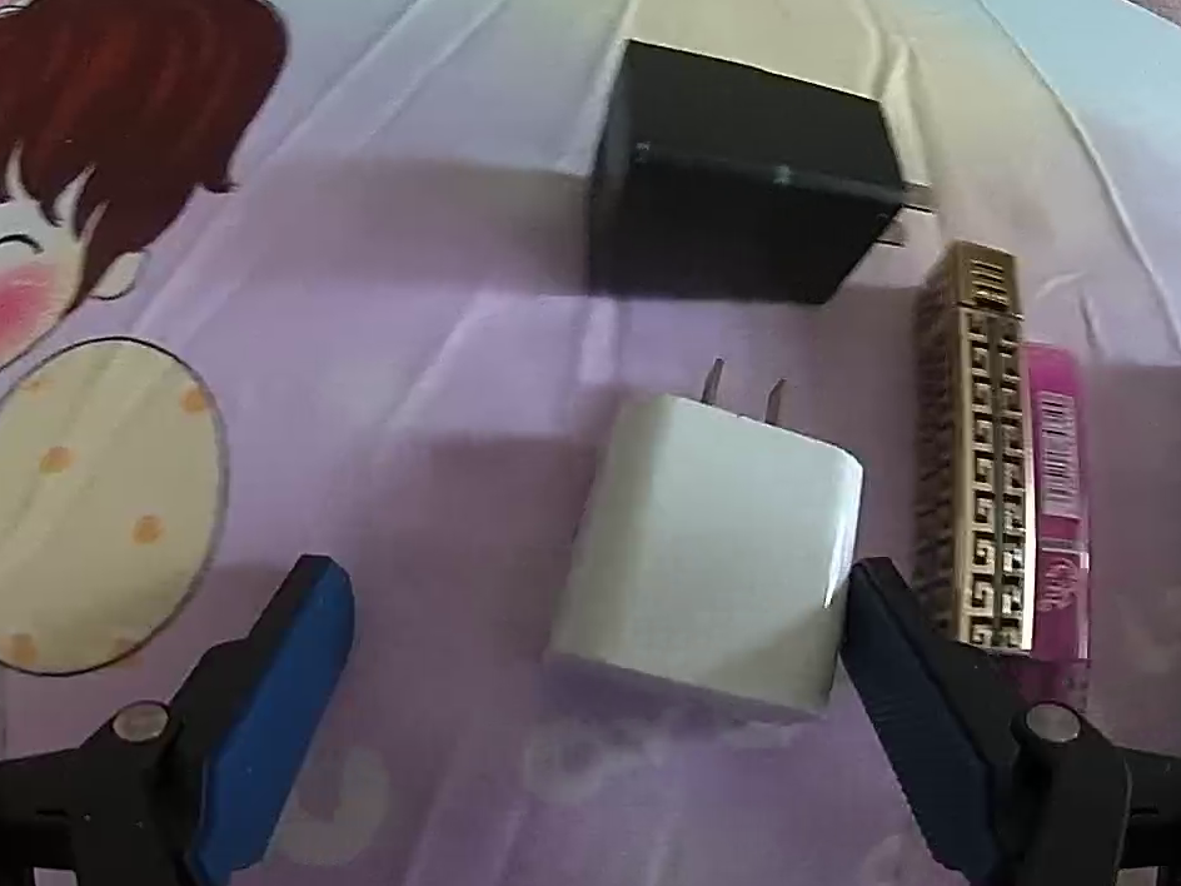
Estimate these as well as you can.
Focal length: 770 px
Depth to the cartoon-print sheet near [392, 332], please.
Estimated at 5.5 in.
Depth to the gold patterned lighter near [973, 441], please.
Estimated at 4.9 in.
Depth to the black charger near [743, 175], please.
Estimated at 4.7 in.
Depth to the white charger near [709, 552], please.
Estimated at 4.2 in.
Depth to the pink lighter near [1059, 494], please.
Estimated at 5.1 in.
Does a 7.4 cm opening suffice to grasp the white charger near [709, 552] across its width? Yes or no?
yes
